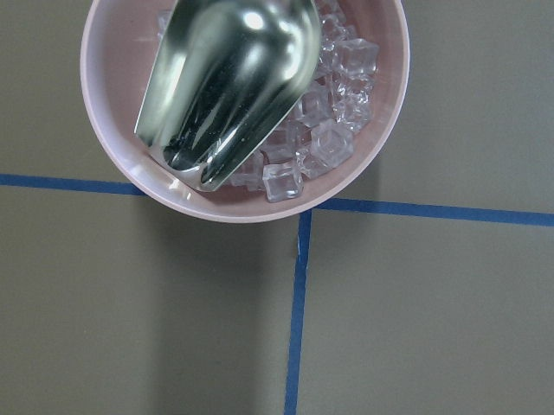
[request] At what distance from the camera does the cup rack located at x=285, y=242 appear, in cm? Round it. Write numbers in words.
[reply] no cup rack in view
[request] Now find how far the surface at x=48, y=68 is from the surface at x=305, y=192. Measure in cm. Round it. Write numbers in words.
[reply] twenty-six centimetres
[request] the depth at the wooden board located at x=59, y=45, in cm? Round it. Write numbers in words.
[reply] not in the image
[request] Let me know the depth of the surface at x=190, y=332. Measure in cm. Round it. Write numbers in words.
[reply] thirty-four centimetres
